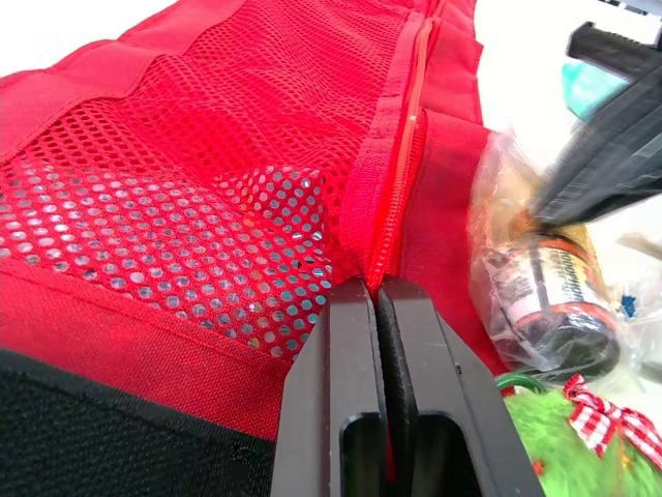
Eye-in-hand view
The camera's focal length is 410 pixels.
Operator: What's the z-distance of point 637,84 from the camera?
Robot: Approximately 4.6 in.
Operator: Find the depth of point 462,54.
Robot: 10.2 in, roughly.
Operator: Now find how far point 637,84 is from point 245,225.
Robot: Approximately 4.8 in.
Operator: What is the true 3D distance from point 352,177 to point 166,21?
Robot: Estimated: 5.7 in.
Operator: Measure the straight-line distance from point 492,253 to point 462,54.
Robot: They're about 7.2 in apart.
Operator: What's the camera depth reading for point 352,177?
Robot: The depth is 4.9 in.
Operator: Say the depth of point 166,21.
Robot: Looks like 7.7 in.
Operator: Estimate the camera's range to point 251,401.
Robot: 3.5 in from the camera.
